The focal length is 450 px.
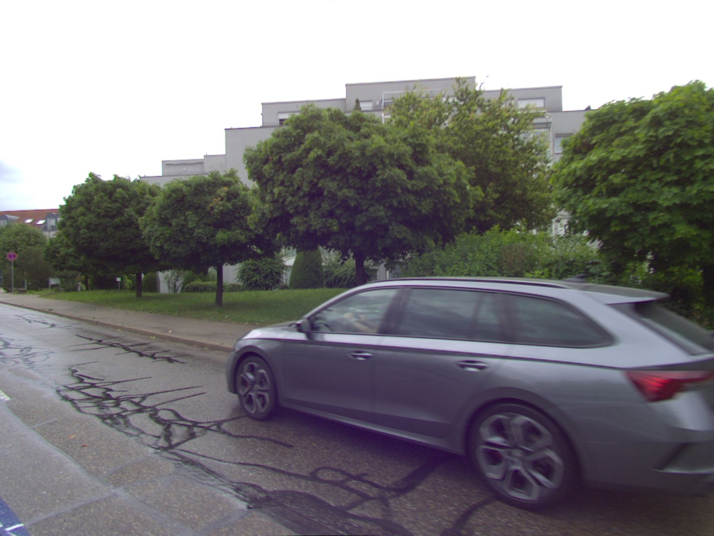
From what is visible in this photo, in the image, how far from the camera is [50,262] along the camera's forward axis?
33.3 metres

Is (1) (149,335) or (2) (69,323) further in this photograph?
(2) (69,323)

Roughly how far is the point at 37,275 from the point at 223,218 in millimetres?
33527

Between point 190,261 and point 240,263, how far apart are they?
172cm

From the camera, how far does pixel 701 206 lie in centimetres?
581

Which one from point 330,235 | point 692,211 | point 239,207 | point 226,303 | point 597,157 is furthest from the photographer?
point 226,303

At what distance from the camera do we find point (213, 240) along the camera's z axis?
13.9 m

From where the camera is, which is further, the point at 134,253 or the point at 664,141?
the point at 134,253

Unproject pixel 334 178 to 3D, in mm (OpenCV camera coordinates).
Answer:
(-475, -1841, 9432)

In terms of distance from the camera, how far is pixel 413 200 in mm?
9243

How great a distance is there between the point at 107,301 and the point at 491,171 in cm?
1912

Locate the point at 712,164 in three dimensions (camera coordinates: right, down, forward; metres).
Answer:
(4.30, -1.22, 5.65)

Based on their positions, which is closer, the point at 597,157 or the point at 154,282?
the point at 597,157

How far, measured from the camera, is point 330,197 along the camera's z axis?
433 inches

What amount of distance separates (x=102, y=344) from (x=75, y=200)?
1148 cm

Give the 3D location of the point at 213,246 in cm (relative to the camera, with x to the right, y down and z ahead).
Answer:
(-458, -66, 1394)

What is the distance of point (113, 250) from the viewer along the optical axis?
59.5 ft

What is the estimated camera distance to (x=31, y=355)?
851cm

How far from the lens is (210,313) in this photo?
14.9 meters

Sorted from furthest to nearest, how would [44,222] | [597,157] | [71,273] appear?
[44,222] > [71,273] > [597,157]

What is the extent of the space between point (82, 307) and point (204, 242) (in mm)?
10934

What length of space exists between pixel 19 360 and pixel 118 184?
39.8ft

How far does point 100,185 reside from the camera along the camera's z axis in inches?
716
